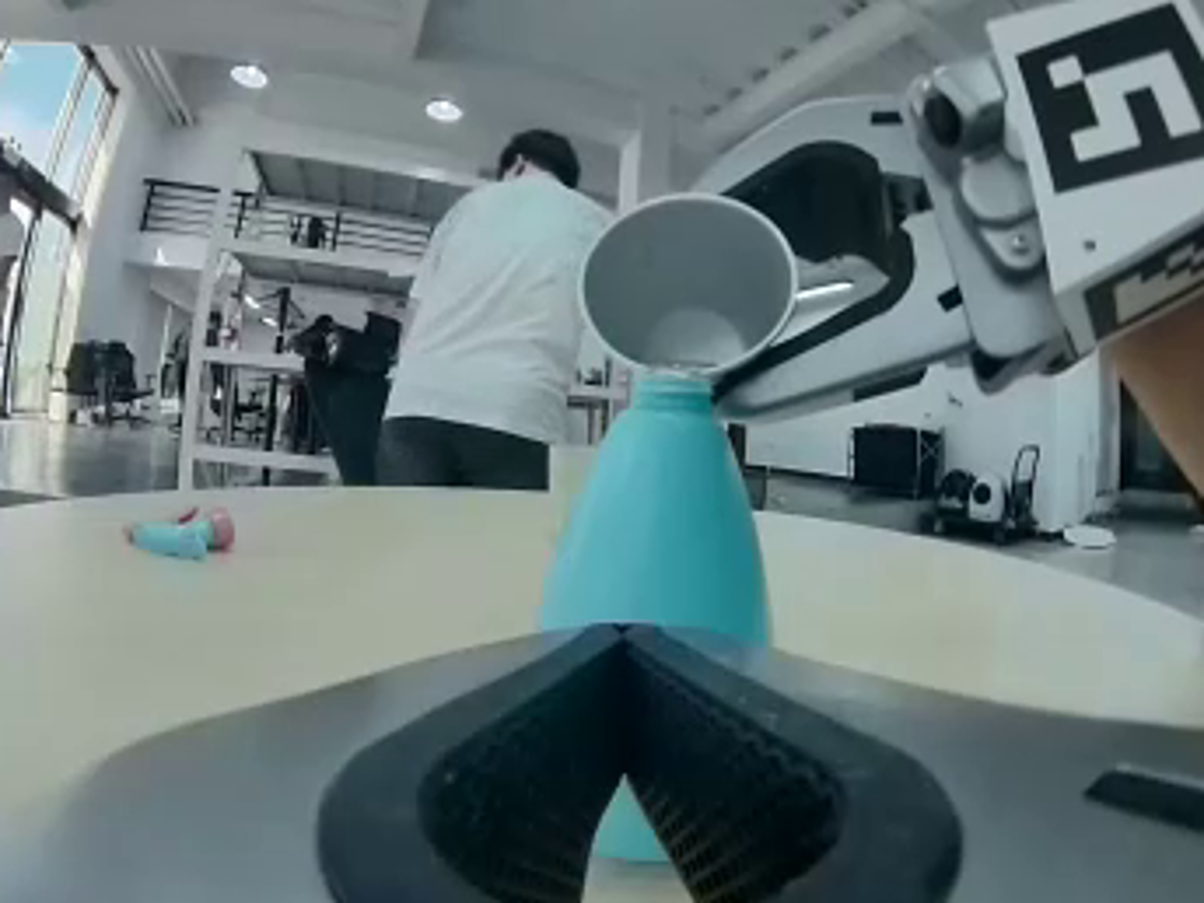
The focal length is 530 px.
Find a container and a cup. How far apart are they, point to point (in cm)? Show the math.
Container: at (652, 519), depth ≈ 14.5 cm
Cup: at (687, 281), depth ≈ 20.3 cm
Gap in the image plane ≈ 8.0 cm
Depth gap = 20.3 − 14.5 = 5.8 cm
Straight-line distance = √(gap in the image plane² + depth gap²) = √(8.0² + 5.8²) = 9.9 cm
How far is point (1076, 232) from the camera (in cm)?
10.5
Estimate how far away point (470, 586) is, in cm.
35.4
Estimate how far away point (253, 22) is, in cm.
213.8
